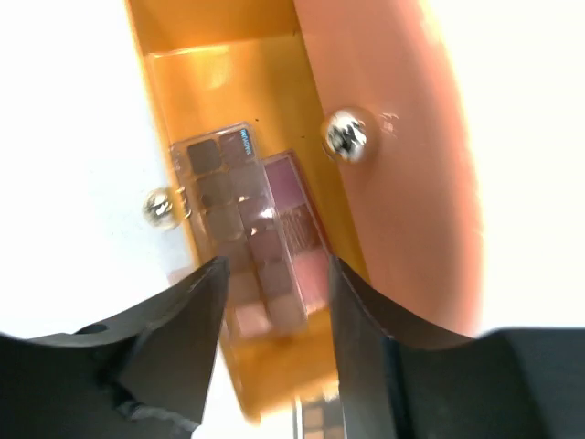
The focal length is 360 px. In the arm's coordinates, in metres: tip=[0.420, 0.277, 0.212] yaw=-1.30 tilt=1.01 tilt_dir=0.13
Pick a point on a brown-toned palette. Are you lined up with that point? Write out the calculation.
Brown-toned palette: at (229, 206)
Spot straight below the gripper: (253, 264)
Offset right in the image ≈ -0.016 m
Offset up in the image ≈ 0.036 m
Image right, in the arm's axes = (cos(yaw), sin(yaw)) = (cos(-1.30), sin(-1.30)) = (0.267, -0.964)
Image up, in the arm's axes = (-sin(yaw), cos(yaw)) = (0.964, 0.267)
Move = offset right · image right + offset up · image up = -0.016 · (0.267, -0.964) + 0.036 · (0.964, 0.267) = (0.030, 0.025) m
Target = tip + move = (0.420, 0.277) + (0.030, 0.025) = (0.450, 0.302) m
Distance to move = √(0.030² + 0.025²) = 0.039 m
Lined up (within 0.02 m)? 0.039 ≥ 0.02, so no
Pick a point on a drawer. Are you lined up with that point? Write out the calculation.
Drawer: at (265, 87)
Spot straight below the gripper: (253, 264)
Offset right in the image ≈ 0.005 m
Offset up in the image ≈ 0.120 m
Image right, in the arm's axes = (cos(yaw), sin(yaw)) = (cos(-1.30), sin(-1.30)) = (0.267, -0.964)
Image up, in the arm's axes = (-sin(yaw), cos(yaw)) = (0.964, 0.267)
Move = offset right · image right + offset up · image up = 0.005 · (0.267, -0.964) + 0.120 · (0.964, 0.267) = (0.117, 0.027) m
Target = tip + move = (0.420, 0.277) + (0.117, 0.027) = (0.537, 0.304) m
Distance to move = √(0.117² + 0.027²) = 0.120 m
Lined up (within 0.02 m)? 0.120 ≥ 0.02, so no
